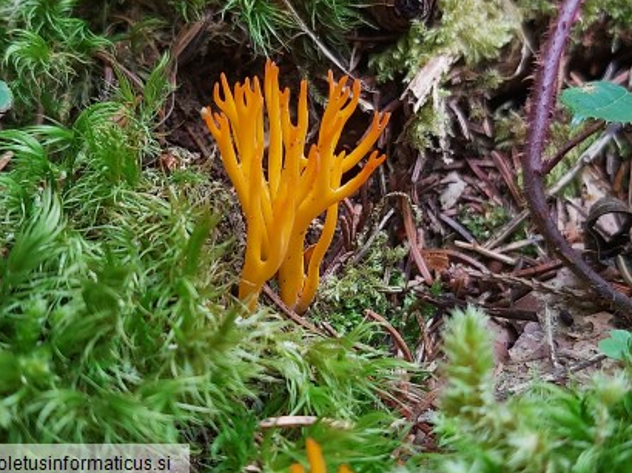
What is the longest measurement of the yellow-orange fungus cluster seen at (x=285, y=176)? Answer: About 5.1 cm
